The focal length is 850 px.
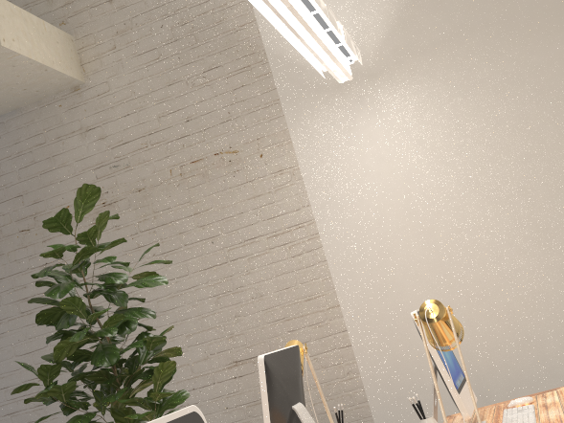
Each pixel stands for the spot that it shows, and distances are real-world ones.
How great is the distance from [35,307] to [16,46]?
1.52 meters

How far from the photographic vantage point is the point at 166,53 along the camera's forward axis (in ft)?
15.8

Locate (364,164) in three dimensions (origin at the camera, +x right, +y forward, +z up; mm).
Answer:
(434, 4460, 249)

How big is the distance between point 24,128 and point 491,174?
2701mm

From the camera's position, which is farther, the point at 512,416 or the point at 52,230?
the point at 512,416

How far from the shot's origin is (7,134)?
5.06 metres

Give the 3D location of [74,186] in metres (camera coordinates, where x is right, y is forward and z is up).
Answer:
(-1.20, 4.91, 0.15)

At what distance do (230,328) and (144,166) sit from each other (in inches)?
41.0

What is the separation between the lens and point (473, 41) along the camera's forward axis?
4.36 m

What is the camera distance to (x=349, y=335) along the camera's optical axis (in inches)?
174

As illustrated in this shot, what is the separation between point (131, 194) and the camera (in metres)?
4.81

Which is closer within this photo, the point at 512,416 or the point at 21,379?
the point at 512,416

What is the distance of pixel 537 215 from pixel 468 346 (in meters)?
0.74

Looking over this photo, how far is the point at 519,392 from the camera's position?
417cm

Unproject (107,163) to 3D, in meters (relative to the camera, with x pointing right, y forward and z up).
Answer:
(-1.00, 4.86, 0.28)

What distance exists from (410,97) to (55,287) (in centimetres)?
266

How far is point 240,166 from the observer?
4.64 metres

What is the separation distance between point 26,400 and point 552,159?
291cm

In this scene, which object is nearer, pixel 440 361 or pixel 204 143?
pixel 440 361

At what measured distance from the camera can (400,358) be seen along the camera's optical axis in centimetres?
433

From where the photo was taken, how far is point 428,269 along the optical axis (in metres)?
4.33

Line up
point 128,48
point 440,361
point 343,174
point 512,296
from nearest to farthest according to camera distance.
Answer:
1. point 440,361
2. point 512,296
3. point 343,174
4. point 128,48

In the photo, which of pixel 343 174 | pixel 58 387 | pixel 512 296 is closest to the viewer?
pixel 58 387
